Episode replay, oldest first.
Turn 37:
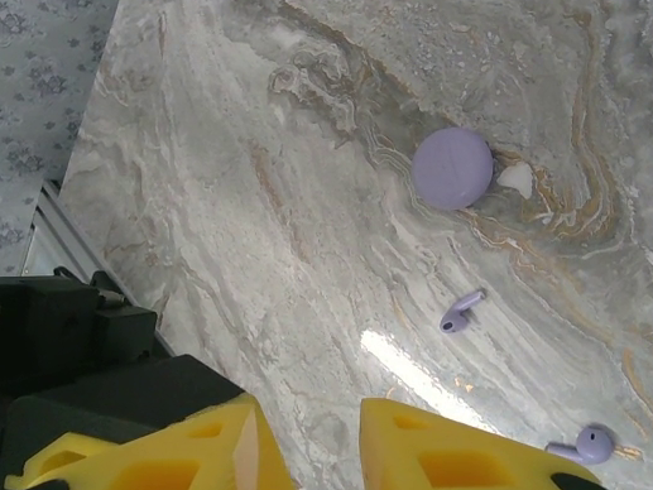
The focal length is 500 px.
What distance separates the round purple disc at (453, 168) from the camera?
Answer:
Around 28.7 cm.
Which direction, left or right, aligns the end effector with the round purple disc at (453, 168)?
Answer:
Right, no doubt.
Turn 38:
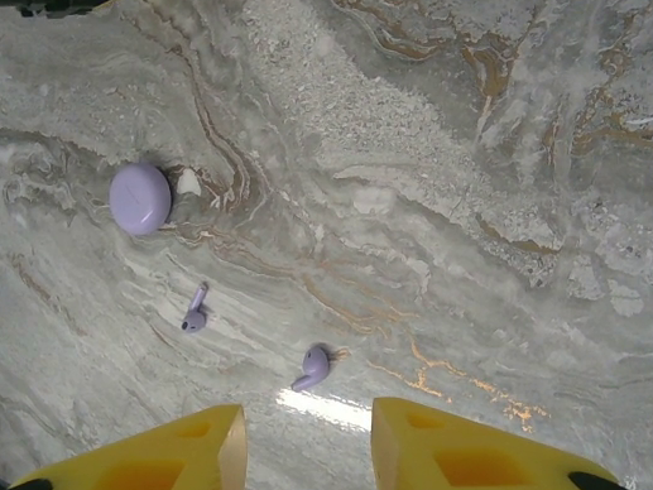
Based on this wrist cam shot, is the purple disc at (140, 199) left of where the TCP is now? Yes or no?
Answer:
yes
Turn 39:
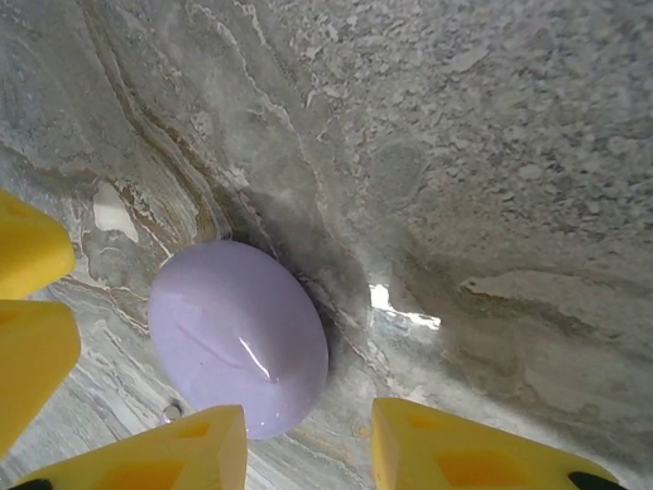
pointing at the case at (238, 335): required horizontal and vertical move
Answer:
You'd go 1.5 cm left and 0.8 cm up.
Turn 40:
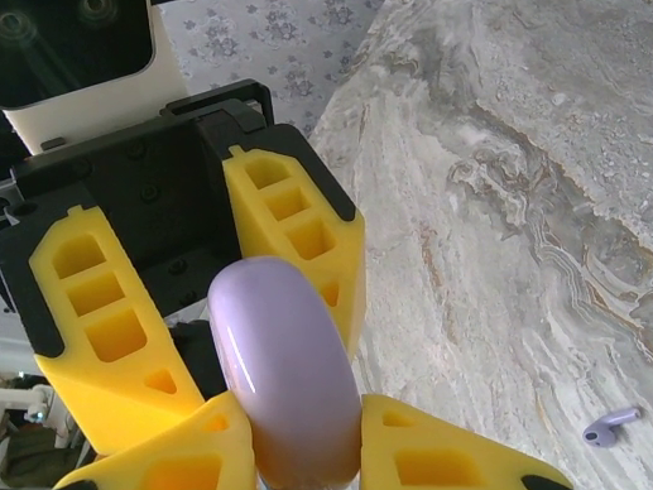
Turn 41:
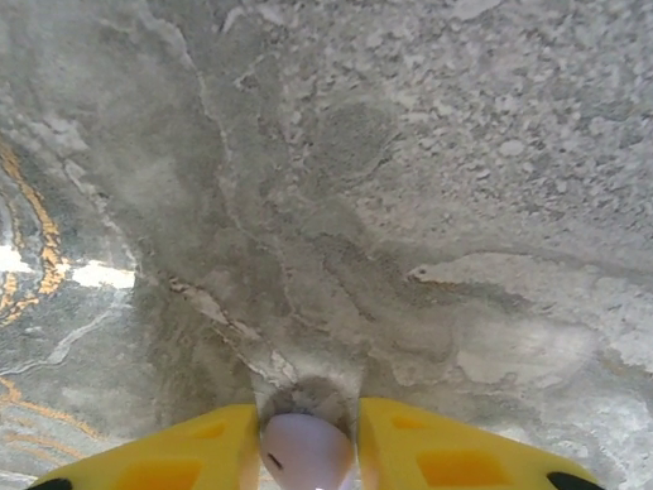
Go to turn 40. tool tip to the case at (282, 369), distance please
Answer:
I'd put it at 2.2 cm.
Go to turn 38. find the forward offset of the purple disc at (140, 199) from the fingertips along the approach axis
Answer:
It's 23.7 cm.
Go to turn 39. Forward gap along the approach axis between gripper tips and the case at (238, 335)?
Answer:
About 1.6 cm, forward only.
